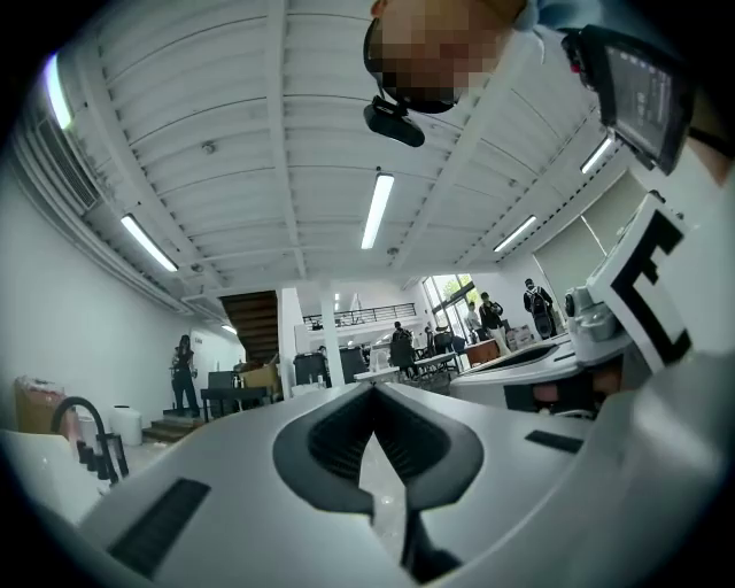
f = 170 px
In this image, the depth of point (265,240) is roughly 2.40 metres.
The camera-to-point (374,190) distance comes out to 1.71 metres.
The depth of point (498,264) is 4.71 metres.
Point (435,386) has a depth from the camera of 3.06 metres.
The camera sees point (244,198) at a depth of 1.67 metres.
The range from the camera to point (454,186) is 2.12 metres.
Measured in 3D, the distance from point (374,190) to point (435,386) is 3.47 metres.
